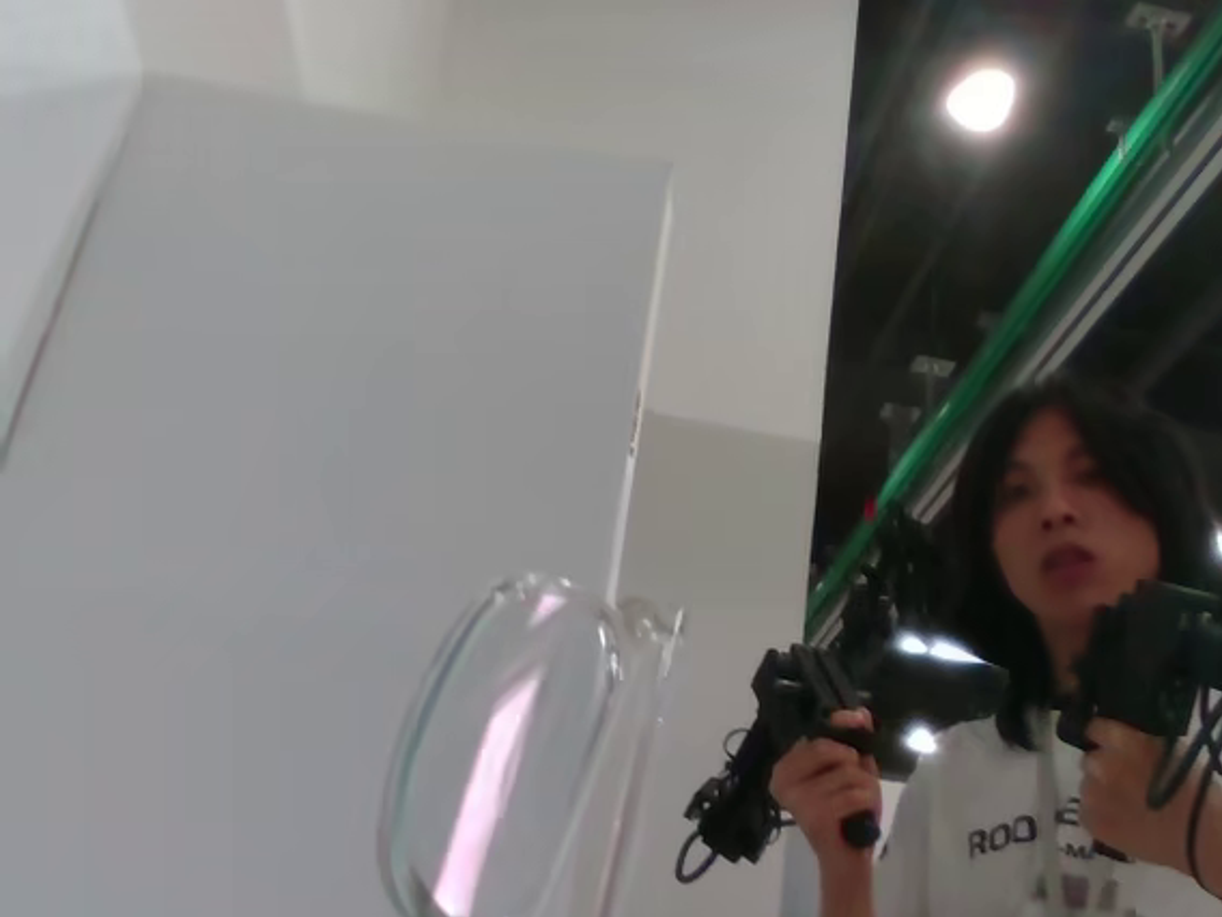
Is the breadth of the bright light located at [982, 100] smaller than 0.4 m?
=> Yes.
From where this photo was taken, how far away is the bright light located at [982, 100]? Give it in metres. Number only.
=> 3.65
